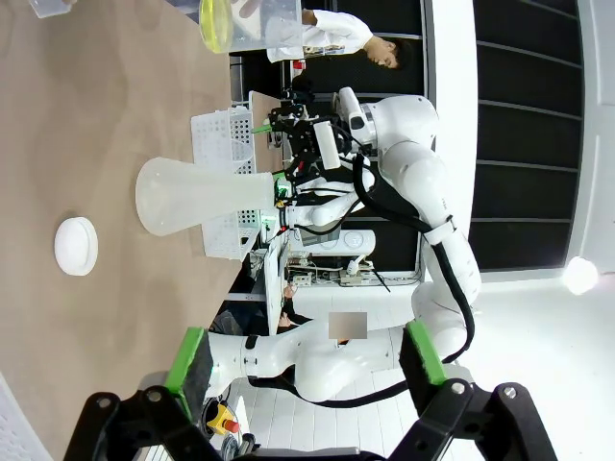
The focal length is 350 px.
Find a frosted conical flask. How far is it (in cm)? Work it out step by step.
Pixel: (178, 194)
Endpoints: (135, 196), (273, 196)
Size in pixels = 273 - 135 = 138 px
True size ≈ 17.4 cm
Depth = focal length × true size / size in pixels = 350 × 17.4 / 138 = 44.1 cm
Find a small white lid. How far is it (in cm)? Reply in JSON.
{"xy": [75, 235], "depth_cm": 26.7}
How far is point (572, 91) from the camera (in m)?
3.785
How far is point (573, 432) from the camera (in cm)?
218.2
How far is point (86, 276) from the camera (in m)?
0.289
